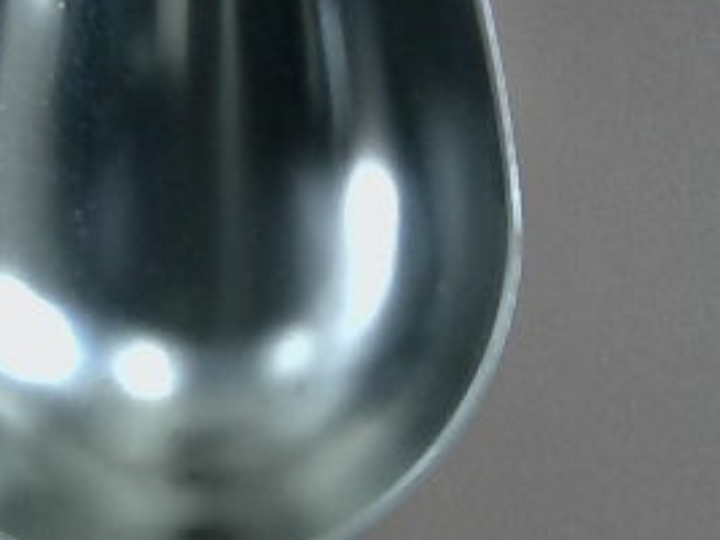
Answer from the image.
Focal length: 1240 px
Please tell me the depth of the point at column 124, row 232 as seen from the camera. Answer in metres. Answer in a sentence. The distance between the lens and the point at column 124, row 232 is 0.191 m.
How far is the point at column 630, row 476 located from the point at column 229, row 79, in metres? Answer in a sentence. Between the point at column 630, row 476 and the point at column 229, row 79, the distance is 0.098 m.
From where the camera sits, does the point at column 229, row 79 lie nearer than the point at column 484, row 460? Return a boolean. True
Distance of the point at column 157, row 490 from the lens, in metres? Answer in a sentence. The distance from the camera to the point at column 157, row 490 is 0.182 m.
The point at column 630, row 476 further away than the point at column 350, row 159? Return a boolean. True
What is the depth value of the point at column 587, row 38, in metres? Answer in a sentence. The camera sees the point at column 587, row 38 at a depth of 0.214 m.
